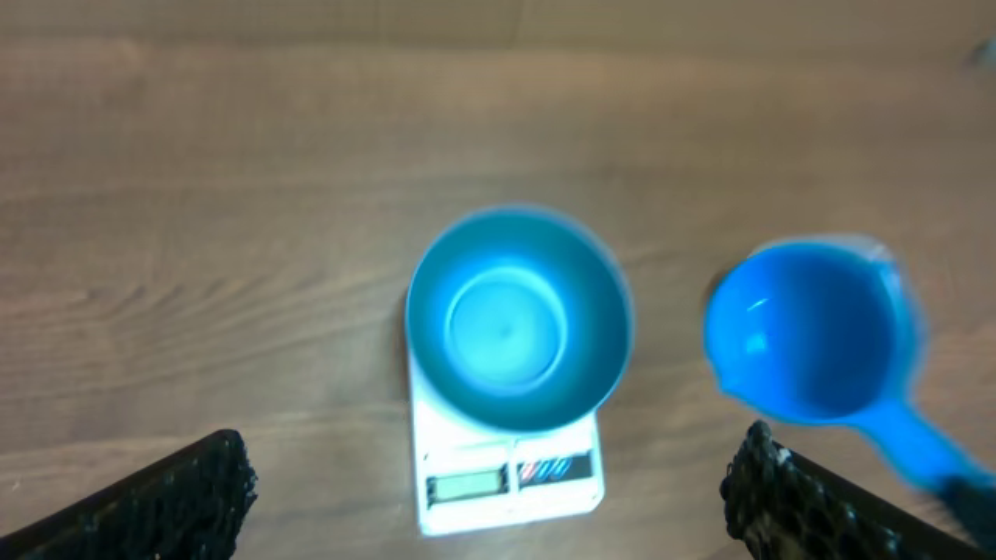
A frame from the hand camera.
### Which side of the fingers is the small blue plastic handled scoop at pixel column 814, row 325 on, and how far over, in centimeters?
right: 16.6 centimeters

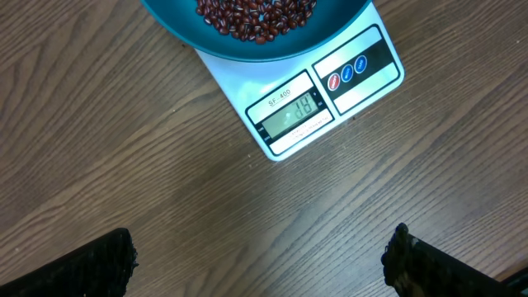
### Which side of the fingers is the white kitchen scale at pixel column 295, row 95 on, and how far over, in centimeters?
right: 2.9 centimeters

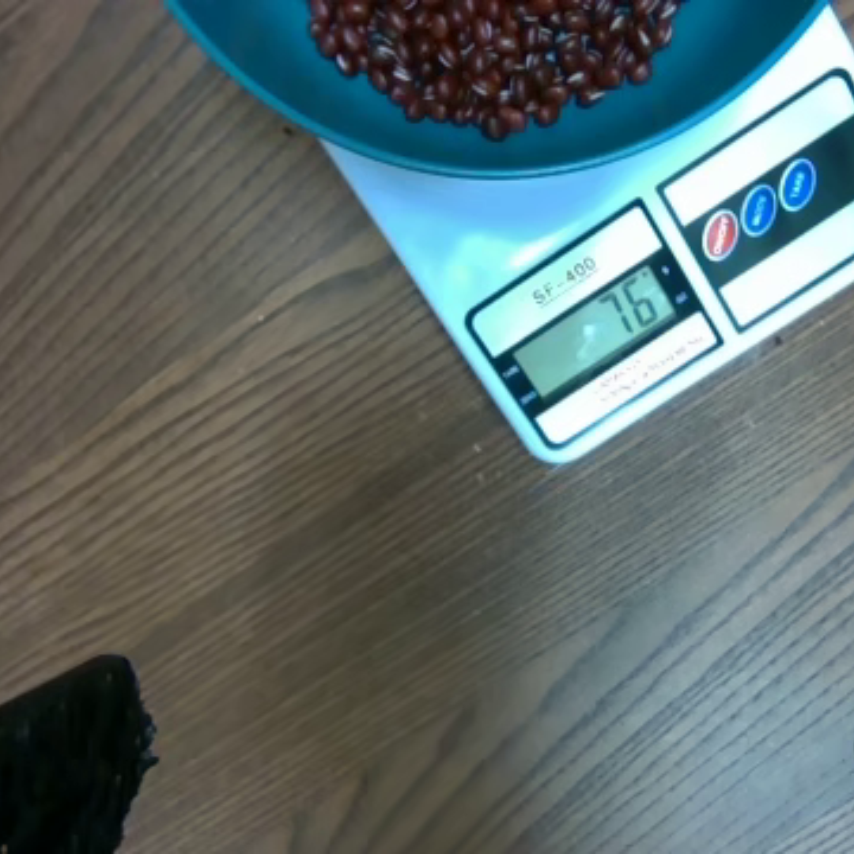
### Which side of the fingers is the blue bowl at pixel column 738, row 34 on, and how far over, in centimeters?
right: 5.4 centimeters

